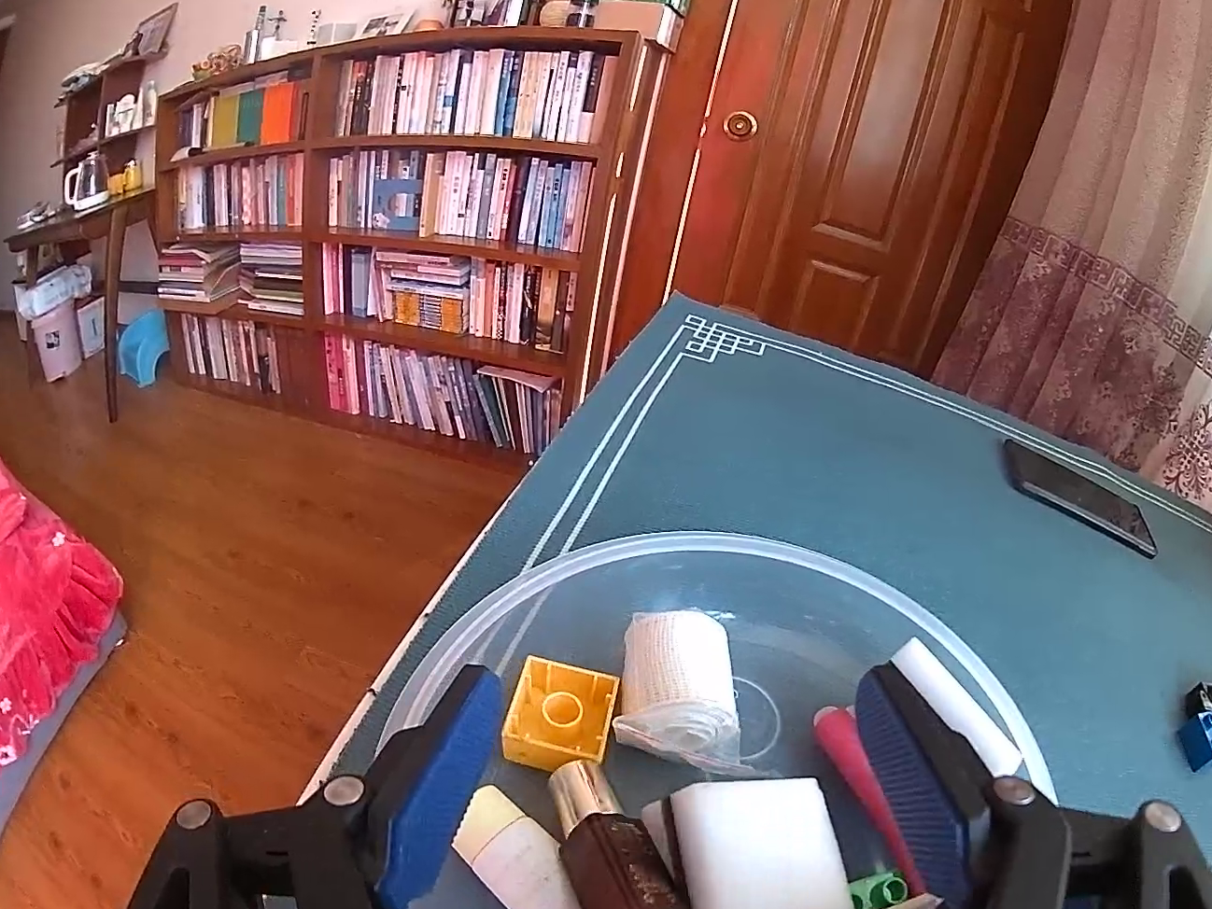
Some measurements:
**What distance is the brown bottle from the camera at? No need to be exact.**
12cm

**Nearer to camera: the white sponge, or the yellow brick near [559, 713]?**
the white sponge

**Find the depth of the black phone. No need to be exact.**
39cm

**How wide does the hand have to open to take the bandage roll? No need to be exact.**
4cm

